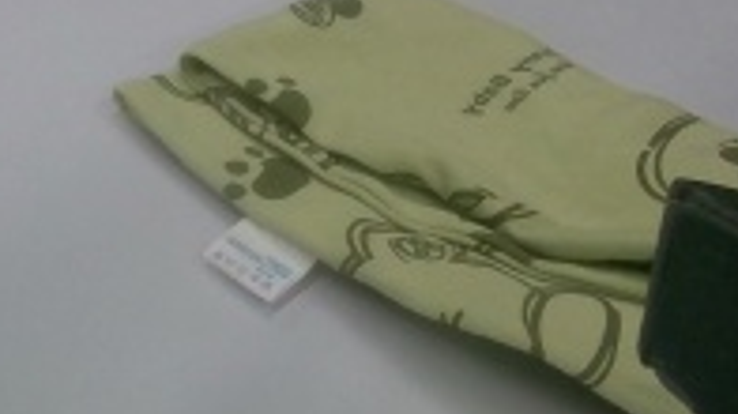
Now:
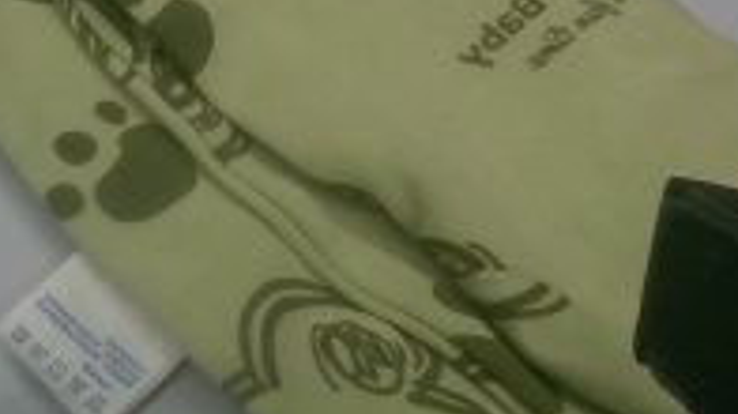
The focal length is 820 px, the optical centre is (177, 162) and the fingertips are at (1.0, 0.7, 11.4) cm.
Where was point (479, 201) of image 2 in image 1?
[482, 172]
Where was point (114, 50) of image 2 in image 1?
[252, 121]
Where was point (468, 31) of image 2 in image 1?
[465, 96]
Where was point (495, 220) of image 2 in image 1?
[492, 180]
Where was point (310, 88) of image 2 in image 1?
[372, 129]
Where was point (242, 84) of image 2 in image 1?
[331, 131]
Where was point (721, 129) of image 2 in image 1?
[625, 131]
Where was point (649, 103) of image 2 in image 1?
[579, 121]
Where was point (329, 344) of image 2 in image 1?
[399, 243]
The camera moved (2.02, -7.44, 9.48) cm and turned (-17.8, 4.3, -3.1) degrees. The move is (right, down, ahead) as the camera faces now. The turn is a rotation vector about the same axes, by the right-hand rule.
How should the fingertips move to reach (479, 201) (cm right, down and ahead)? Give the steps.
In image 1: (482, 172)
Lens distortion: small
Without the rotation = (482, 172) rotated by (17.8, -4.3, 3.1) degrees = (431, -72)
Shift in y = -72 - 201 = -273 px
Pixels from centre = -72 - 162 = -234 px
Depth = (focal length × move down - pixels from centre × move ahead) / shift = (820 × (-7.44) - (-234) × 9.48) / (-273) = (-6100.8 - (-2218.32)) / (-273) = -3882.48 / (-273) = 14.2 cm
Right of the camera = (x - centre x) × depth / focal length = (479 - 177) × 14.2 / 820 = 5.2 cm
Down from the camera = (y - centre y) × depth / focal length = (201 - 162) × 14.2 / 820 = 0.7 cm
From the fingertips = (right, down, depth) - fingertips = (5.2, 0.7, 14.2) - (1.0, 0.7, 11.4) = (4.2, 0.0, 2.8) cm
Between the fingers? no
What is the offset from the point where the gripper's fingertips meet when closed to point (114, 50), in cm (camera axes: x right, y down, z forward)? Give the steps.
In image 1: (252, 121)
Lens distortion: small
Without the rotation = (252, 121) rotated by (17.8, -4.3, 3.1) degrees = (202, -144)
Shift in y = -144 - 50 = -194 px
Pixels from centre = -144 - 162 = -306 px
Depth = (focal length × move down - pixels from centre × move ahead) / shift = (820 × (-7.44) - (-306) × 9.48) / (-194) = (-6100.8 - (-2900.88)) / (-194) = -3199.92 / (-194) = 16.5 cm
Right of the camera = (x - centre x) × depth / focal length = (114 - 177) × 16.5 / 820 = -1.3 cm
Down from the camera = (y - centre y) × depth / focal length = (50 - 162) × 16.5 / 820 = -2.3 cm
From the fingertips = (right, down, depth) - fingertips = (-1.3, -2.3, 16.5) - (1.0, 0.7, 11.4) = (-2.3, -3.0, 5.1) cm
Between the fingers? no
